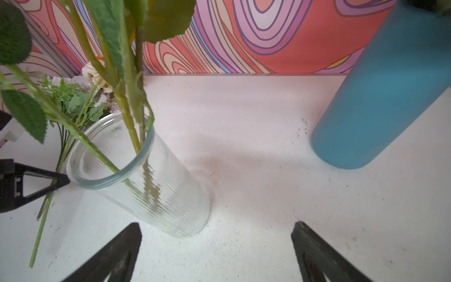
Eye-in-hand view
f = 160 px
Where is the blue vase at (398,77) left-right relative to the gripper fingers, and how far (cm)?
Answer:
right by 18.4 centimetres
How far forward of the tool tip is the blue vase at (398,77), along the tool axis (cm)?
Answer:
approximately 10.4 centimetres
